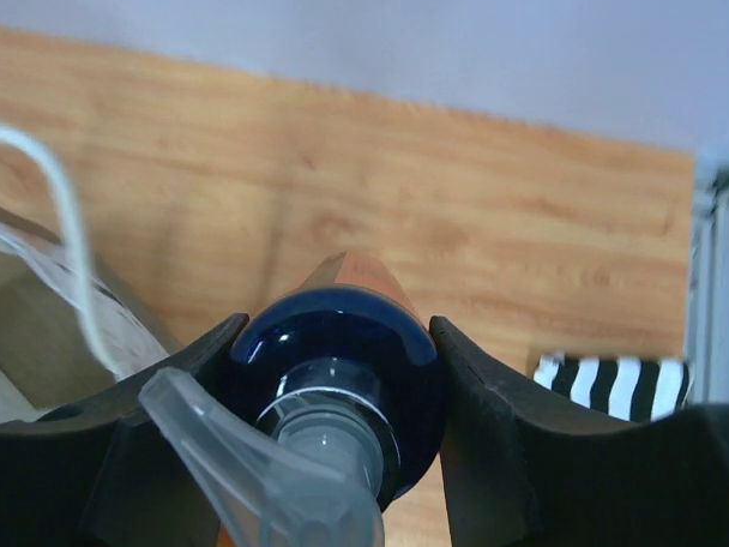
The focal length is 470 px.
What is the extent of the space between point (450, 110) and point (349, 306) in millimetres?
432

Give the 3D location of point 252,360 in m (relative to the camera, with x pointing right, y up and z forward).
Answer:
(-0.025, -0.019, 0.102)

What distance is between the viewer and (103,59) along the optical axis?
47.5 centimetres

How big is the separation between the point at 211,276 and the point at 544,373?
32.1cm

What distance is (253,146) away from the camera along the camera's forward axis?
46.8 centimetres

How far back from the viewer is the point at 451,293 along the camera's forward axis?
1.488 feet

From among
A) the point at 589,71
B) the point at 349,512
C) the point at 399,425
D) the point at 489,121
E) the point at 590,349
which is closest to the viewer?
the point at 349,512

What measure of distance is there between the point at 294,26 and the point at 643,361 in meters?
0.433

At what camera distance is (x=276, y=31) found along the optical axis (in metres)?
0.414

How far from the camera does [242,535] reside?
0.070 meters

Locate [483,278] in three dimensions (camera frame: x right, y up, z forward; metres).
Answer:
(0.116, -0.005, 0.457)

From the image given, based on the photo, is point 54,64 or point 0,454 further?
point 54,64

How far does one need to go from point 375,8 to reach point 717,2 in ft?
0.770

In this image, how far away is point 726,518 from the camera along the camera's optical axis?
0.033 metres

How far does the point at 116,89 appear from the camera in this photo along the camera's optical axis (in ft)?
1.545

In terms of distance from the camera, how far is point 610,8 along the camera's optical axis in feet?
1.068

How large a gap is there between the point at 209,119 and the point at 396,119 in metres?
0.192

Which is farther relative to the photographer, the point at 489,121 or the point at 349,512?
the point at 489,121

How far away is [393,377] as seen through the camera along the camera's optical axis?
101 millimetres

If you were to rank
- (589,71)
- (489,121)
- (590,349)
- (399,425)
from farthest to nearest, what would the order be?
(489,121), (590,349), (589,71), (399,425)

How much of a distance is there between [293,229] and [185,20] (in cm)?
21.6

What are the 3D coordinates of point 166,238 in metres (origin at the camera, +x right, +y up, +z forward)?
(-0.193, 0.034, 0.450)

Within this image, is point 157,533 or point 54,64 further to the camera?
point 54,64
